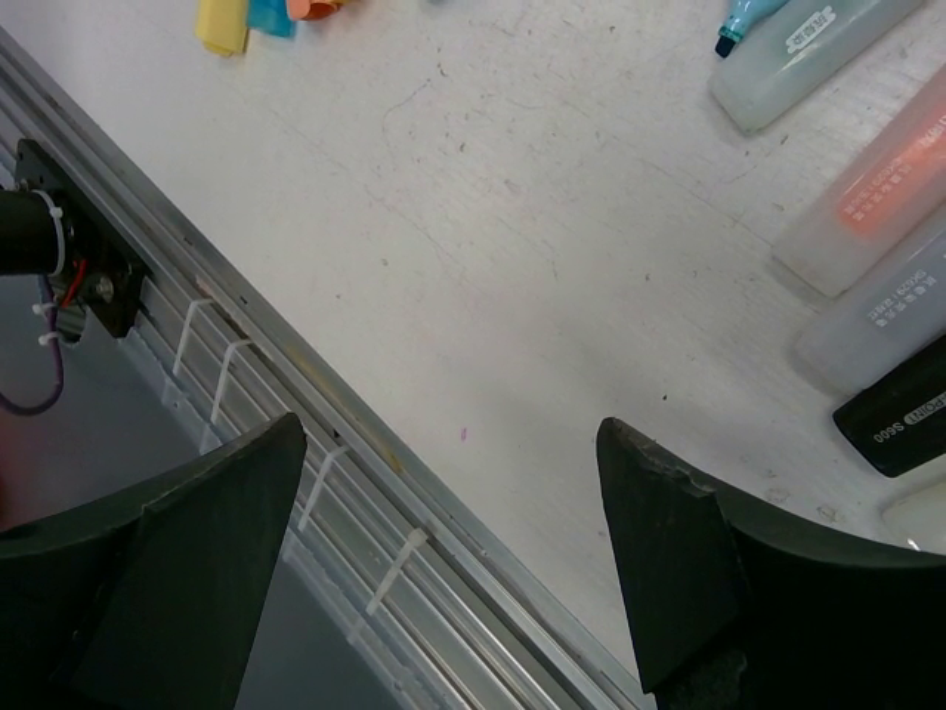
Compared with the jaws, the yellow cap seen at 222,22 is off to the left.
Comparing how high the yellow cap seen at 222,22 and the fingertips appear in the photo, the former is higher.
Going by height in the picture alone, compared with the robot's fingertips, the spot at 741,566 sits lower.
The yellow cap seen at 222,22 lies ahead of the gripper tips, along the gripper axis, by 23.5 cm.
